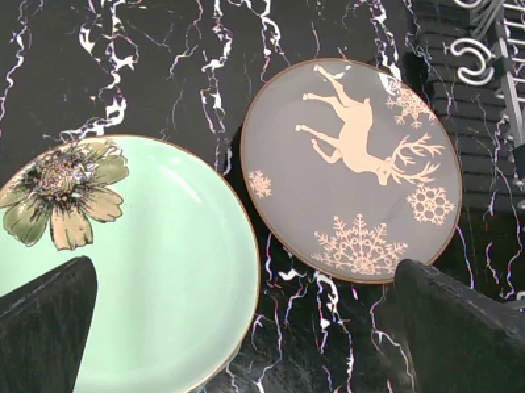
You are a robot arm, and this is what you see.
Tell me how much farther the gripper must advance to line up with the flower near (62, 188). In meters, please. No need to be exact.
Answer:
~0.17 meters
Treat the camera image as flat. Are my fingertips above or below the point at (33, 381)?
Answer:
above
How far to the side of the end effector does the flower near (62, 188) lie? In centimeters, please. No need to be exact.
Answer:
14 centimeters to the left
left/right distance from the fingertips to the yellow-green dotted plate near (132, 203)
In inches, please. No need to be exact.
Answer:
4 inches to the left
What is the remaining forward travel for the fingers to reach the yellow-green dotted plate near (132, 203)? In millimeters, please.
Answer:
~175 millimeters
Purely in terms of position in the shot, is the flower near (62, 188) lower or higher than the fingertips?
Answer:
higher
